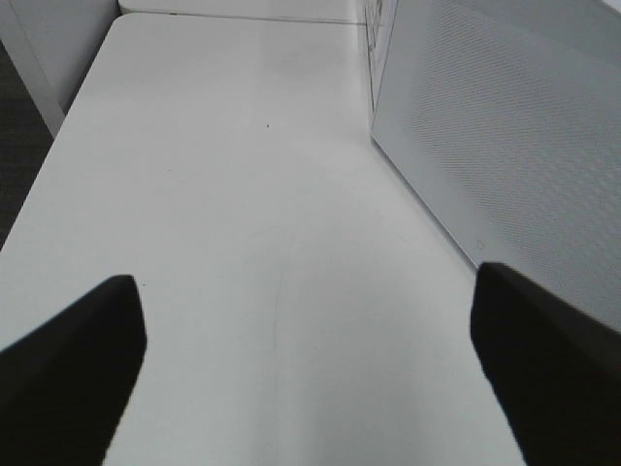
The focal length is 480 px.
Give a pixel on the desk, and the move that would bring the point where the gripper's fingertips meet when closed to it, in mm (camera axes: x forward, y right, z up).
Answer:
[244,193], offset (358, -65, 50)

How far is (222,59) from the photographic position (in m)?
0.619

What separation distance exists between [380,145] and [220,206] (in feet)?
0.601

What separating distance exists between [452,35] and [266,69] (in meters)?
0.300

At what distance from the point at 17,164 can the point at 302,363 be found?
1.453 metres

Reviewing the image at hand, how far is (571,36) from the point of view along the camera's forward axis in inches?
10.85

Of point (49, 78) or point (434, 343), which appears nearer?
point (434, 343)

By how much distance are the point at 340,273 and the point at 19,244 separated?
0.286 metres

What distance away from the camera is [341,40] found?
2.161 ft

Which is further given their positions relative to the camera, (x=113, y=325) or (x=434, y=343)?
(x=434, y=343)

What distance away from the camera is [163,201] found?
1.535 feet

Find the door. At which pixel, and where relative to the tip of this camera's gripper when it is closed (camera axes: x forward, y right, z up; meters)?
(505, 145), offset (0.229, 0.143, 0.080)

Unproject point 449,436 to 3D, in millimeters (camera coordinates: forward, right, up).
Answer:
(347, 101, -161)

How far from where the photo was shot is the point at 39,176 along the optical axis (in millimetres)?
481

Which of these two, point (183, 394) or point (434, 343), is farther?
point (434, 343)

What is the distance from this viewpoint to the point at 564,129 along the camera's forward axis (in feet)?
0.985

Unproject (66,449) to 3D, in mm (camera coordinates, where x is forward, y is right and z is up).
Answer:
(84, -42, -41)

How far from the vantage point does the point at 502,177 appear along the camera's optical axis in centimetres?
36.3

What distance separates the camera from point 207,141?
52.3 centimetres
